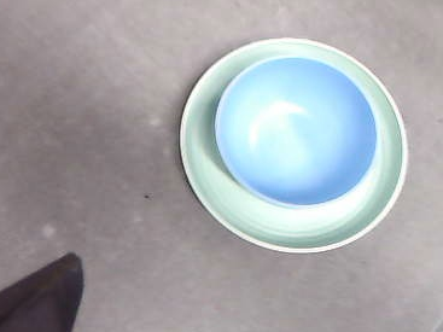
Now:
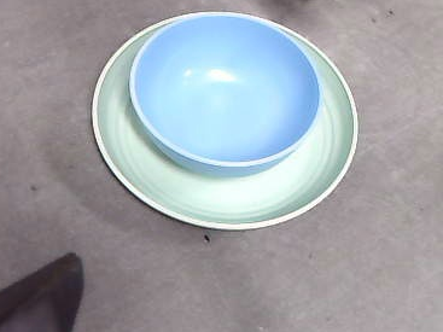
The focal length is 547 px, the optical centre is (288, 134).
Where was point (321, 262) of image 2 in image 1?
out of view
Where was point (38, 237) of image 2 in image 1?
out of view
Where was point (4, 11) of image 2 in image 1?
out of view
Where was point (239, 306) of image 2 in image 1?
out of view
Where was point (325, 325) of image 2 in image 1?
out of view
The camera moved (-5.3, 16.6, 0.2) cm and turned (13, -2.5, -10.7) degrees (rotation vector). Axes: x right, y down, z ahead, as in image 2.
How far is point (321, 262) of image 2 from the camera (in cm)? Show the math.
Same point in image 1: out of view, so can't triangulate
Depth: about 39.0 cm
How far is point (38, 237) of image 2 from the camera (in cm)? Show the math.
Same point in image 1: out of view, so can't triangulate
Depth: about 36.3 cm
